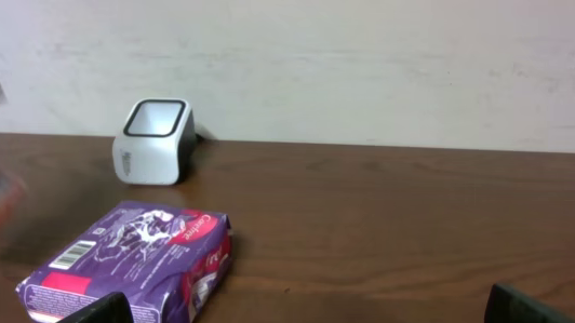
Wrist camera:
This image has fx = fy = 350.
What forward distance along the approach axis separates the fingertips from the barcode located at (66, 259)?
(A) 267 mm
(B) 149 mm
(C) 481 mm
(B)
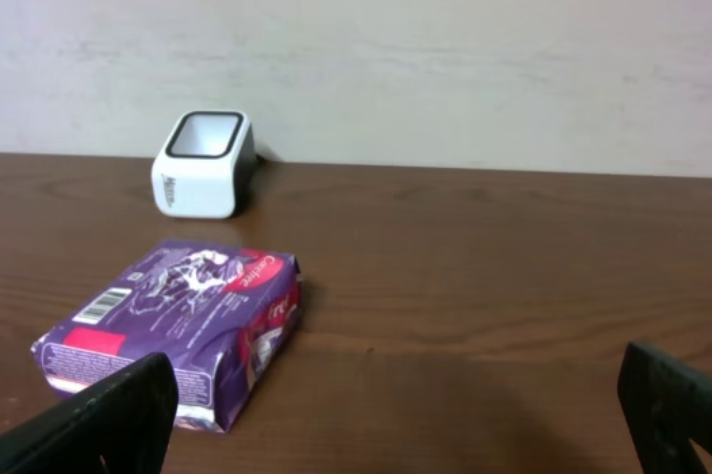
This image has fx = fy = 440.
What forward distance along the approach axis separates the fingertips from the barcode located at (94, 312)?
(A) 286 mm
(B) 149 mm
(B)
